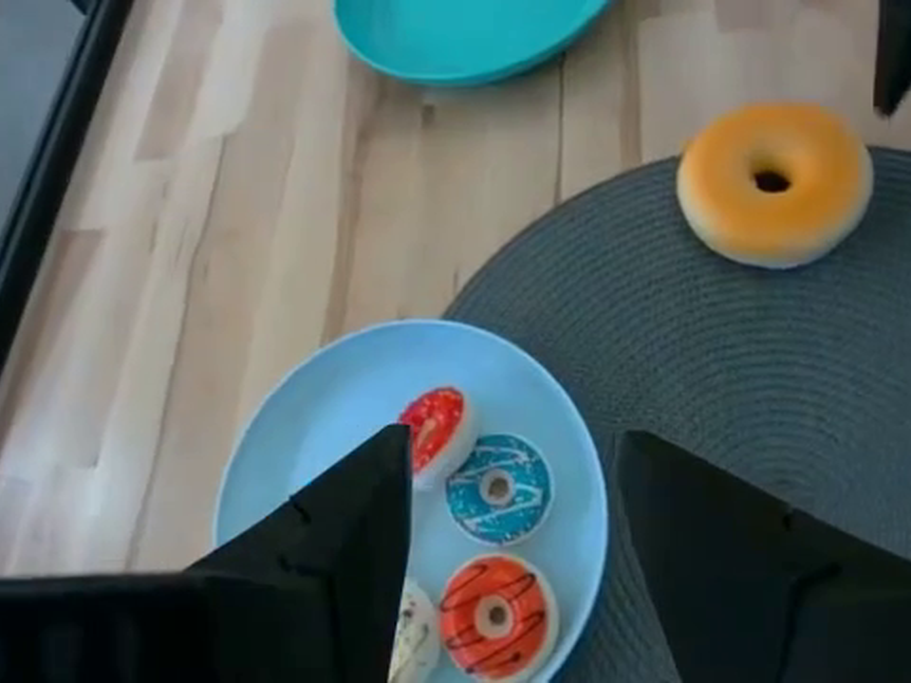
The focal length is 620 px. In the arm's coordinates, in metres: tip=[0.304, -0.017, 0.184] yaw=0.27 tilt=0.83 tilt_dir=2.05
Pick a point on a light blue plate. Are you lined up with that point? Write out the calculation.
Light blue plate: at (321, 410)
Spot straight below the gripper: (584, 564)
Offset right in the image ≈ -0.126 m
Offset up in the image ≈ 0.080 m
Image right, in the arm's axes = (cos(yaw), sin(yaw)) = (cos(0.27), sin(0.27)) = (0.964, 0.267)
Image up, in the arm's axes = (-sin(yaw), cos(yaw)) = (-0.267, 0.964)
Move = offset right × image right + offset up × image up = -0.126 × (0.964, 0.267) + 0.080 × (-0.267, 0.964) = (-0.143, 0.043) m
New position = tip + move = (0.304, -0.017) + (-0.143, 0.043) = (0.161, 0.026) m
Distance to move = √((-0.143)² + 0.043²) = 0.149 m
Lined up (within 0.02 m)? 0.149 ≥ 0.02, so no
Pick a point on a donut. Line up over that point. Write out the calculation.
Donut: at (775, 181)
Spot straight below the gripper: (584, 564)
Offset right in the image ≈ 0.105 m
Offset up in the image ≈ 0.164 m
Image right, in the arm's axes = (cos(yaw), sin(yaw)) = (cos(0.27), sin(0.27)) = (0.964, 0.267)
Image up, in the arm's axes = (-sin(yaw), cos(yaw)) = (-0.267, 0.964)
Move = offset right × image right + offset up × image up = 0.105 × (0.964, 0.267) + 0.164 × (-0.267, 0.964) = (0.057, 0.186) m
New position = tip + move = (0.304, -0.017) + (0.057, 0.186) = (0.361, 0.169) m
Distance to move = √(0.057² + 0.186²) = 0.195 m
Lined up already (within 0.02 m)? 0.195 ≥ 0.02, so no
